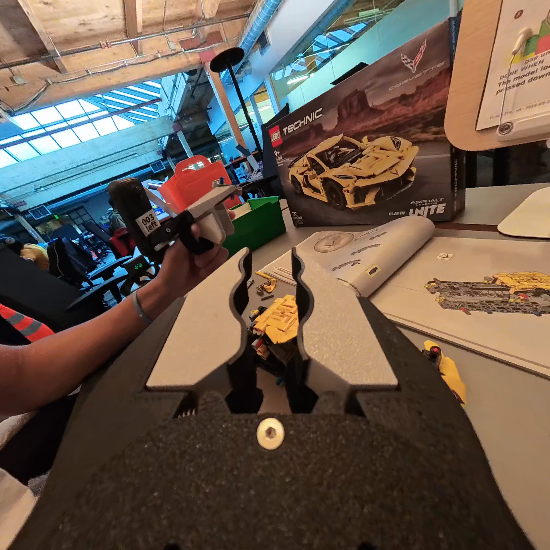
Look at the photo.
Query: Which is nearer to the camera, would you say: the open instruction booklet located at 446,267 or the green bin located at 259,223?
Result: open instruction booklet
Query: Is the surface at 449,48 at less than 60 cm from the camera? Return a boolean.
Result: True
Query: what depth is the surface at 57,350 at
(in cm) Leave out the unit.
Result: 34
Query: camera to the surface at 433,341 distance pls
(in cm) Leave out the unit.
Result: 22
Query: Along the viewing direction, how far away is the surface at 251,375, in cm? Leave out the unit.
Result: 26
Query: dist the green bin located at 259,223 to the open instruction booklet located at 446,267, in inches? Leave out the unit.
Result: 17
